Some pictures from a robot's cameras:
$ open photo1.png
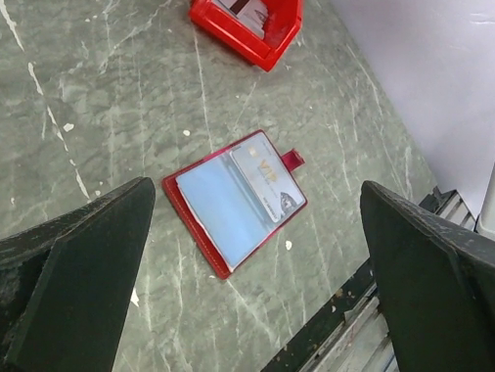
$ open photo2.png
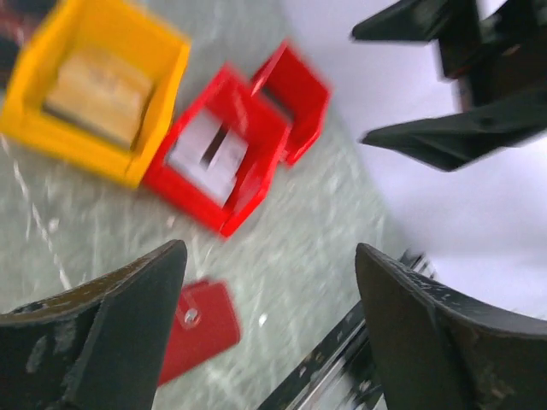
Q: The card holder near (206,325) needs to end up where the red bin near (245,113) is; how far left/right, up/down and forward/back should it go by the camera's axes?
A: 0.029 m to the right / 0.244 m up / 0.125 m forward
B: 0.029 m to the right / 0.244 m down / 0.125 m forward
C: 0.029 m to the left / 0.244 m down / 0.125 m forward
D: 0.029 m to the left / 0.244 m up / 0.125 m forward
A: A
